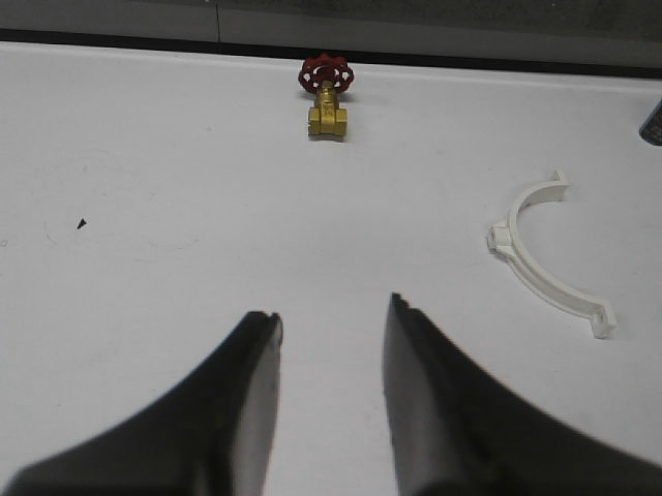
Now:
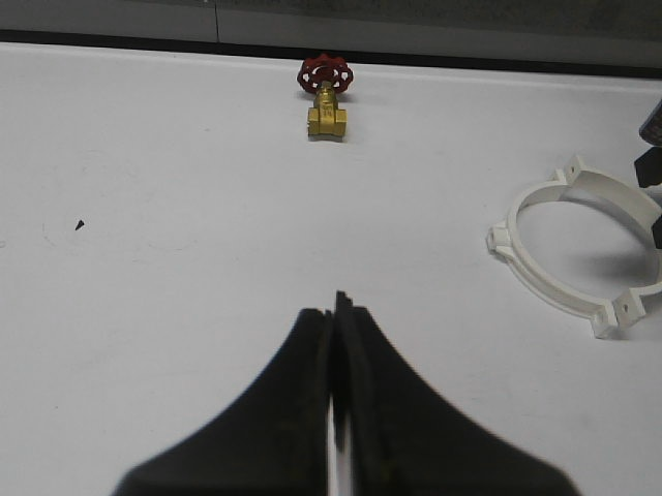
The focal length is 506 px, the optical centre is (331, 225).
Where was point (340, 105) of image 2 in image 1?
[341, 105]
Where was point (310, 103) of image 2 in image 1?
[311, 103]
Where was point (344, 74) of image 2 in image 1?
[345, 74]
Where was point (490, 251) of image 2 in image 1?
[491, 250]
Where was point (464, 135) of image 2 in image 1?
[465, 135]
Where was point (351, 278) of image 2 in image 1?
[352, 277]
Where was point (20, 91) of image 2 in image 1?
[21, 90]
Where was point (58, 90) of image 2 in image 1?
[59, 89]
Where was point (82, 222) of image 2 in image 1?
[84, 221]
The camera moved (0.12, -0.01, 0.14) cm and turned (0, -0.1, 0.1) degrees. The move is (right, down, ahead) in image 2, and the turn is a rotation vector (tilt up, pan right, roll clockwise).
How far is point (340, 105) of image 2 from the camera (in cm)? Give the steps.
In image 1: (341, 105)
Lens distortion: small
Without the rotation = (341, 105) rotated by (0, 0.1, -0.1) degrees = (342, 105)
Disparity in x = 342 - 340 = 2 px, too small to triangulate
Estimated depth ≈ 50.0 cm
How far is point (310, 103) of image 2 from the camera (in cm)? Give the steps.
In image 1: (311, 103)
Lens distortion: small
Without the rotation = (311, 103) rotated by (0, 0.1, -0.1) degrees = (312, 103)
Disparity in x = 312 - 310 = 2 px, too small to triangulate
Estimated depth ≈ 49.7 cm
